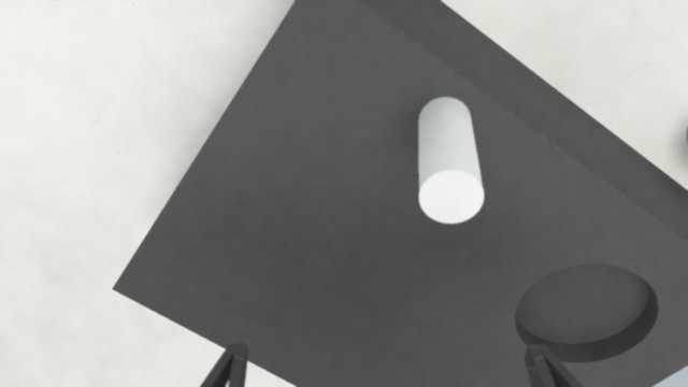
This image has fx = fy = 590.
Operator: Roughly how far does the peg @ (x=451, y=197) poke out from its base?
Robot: 40 mm
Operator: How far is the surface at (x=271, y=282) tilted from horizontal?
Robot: 0°
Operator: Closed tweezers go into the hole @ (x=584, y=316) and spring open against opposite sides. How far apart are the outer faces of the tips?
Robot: 47 mm
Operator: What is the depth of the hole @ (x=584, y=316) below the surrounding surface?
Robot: 9 mm
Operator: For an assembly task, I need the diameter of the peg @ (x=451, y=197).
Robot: 15 mm
